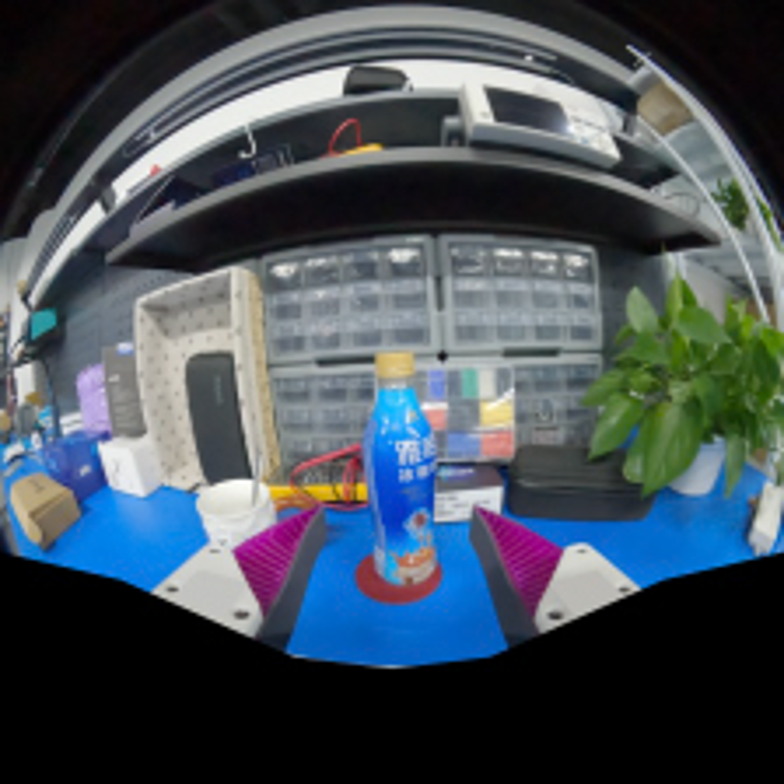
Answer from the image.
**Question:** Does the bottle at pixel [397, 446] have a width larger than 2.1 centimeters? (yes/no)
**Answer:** Yes

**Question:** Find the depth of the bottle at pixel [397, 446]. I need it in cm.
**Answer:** 22.3 centimeters

